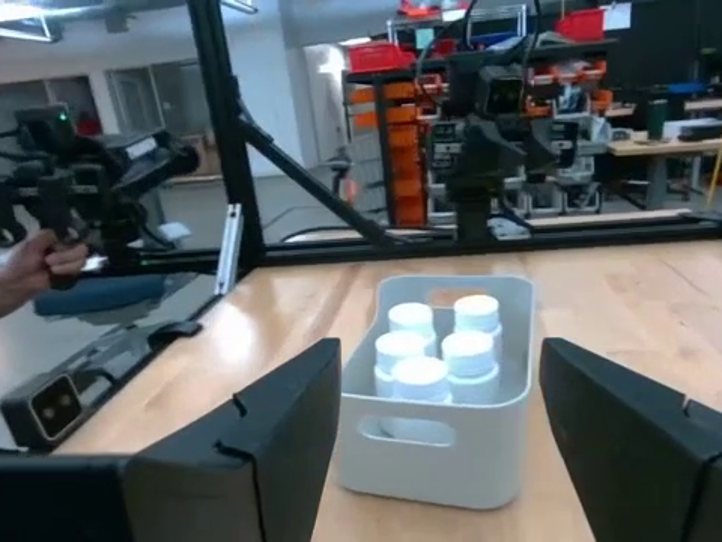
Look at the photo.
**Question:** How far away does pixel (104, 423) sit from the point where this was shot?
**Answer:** 43.7 cm.

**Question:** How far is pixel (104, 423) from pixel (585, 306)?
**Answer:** 49.0 cm.

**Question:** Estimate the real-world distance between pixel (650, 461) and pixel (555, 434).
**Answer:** 3.0 cm.

